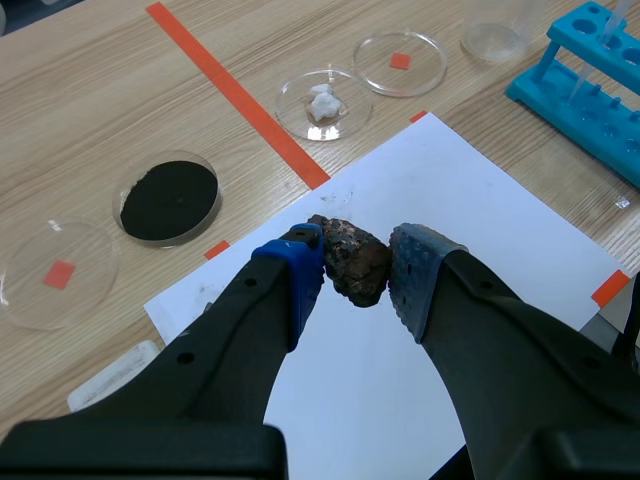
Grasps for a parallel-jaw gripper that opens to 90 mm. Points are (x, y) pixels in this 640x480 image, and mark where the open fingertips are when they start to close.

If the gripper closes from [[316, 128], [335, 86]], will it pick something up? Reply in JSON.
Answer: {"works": true}

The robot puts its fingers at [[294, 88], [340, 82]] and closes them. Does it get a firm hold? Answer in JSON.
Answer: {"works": false, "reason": "misses"}

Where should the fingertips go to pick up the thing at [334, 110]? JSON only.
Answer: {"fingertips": [[291, 114], [352, 100]]}

